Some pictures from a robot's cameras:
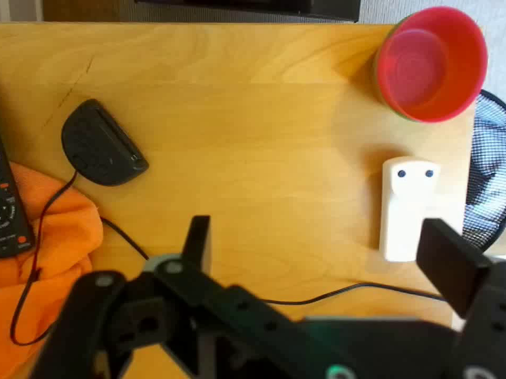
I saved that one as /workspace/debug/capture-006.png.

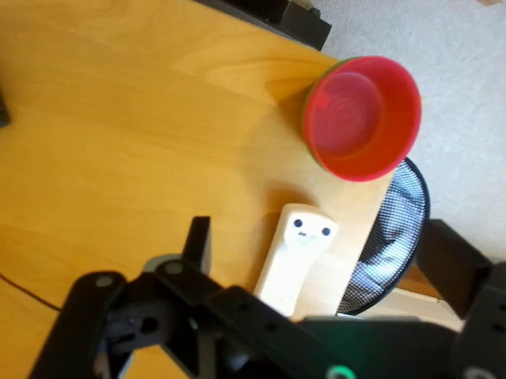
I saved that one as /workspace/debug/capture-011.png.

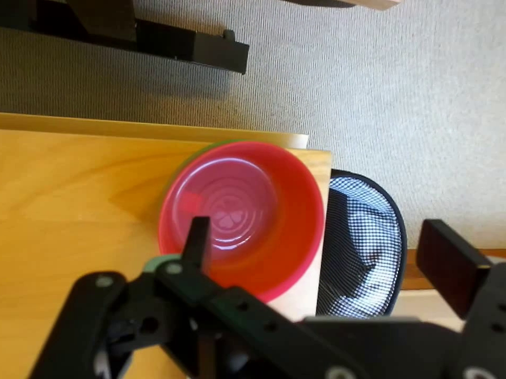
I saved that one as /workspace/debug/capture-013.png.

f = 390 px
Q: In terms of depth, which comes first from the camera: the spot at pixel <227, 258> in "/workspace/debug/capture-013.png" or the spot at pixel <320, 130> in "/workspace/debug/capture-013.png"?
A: That's the spot at pixel <227, 258> in "/workspace/debug/capture-013.png".
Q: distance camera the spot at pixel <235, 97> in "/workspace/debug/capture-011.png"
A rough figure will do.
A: It's about 40 centimetres away.
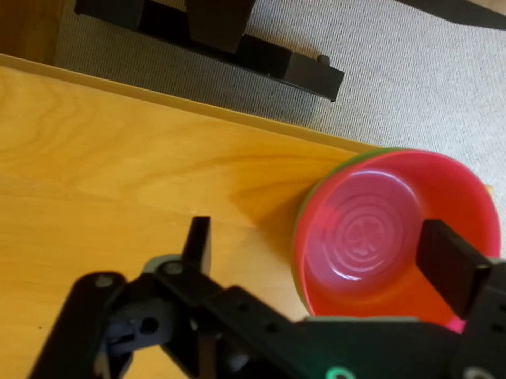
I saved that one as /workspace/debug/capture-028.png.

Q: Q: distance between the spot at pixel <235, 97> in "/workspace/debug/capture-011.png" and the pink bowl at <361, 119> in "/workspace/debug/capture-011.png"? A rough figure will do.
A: Looks like 14 centimetres.
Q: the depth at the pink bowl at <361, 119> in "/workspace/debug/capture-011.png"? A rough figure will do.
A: Estimated at 42 centimetres.
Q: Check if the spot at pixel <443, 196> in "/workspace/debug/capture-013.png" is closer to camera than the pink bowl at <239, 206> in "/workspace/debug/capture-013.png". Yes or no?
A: no
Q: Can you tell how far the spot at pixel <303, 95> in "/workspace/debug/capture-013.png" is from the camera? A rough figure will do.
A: Close to 111 centimetres.
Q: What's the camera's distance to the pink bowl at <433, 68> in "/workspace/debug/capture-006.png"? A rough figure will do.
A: Around 46 centimetres.
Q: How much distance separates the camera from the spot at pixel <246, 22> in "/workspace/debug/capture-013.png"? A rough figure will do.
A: About 103 centimetres.
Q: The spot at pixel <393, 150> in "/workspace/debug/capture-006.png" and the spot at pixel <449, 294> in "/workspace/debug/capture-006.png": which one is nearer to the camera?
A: The nearer one is the spot at pixel <449, 294> in "/workspace/debug/capture-006.png".
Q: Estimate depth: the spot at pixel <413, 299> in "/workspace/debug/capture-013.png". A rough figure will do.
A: That's 131 centimetres.
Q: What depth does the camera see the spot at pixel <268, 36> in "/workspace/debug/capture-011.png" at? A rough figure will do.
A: About 39 centimetres.
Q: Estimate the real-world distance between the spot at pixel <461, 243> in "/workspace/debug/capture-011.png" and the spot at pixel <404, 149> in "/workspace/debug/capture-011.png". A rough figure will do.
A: Close to 28 centimetres.
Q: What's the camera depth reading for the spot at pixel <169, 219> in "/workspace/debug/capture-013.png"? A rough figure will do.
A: It's about 27 centimetres away.
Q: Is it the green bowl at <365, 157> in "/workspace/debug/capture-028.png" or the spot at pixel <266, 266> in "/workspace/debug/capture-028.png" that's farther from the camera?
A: Looks like the spot at pixel <266, 266> in "/workspace/debug/capture-028.png".
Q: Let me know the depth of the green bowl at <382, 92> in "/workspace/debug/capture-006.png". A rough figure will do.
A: It's 44 centimetres away.
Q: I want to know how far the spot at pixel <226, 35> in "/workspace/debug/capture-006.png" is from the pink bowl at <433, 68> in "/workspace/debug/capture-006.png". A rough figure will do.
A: The distance is about 25 centimetres.
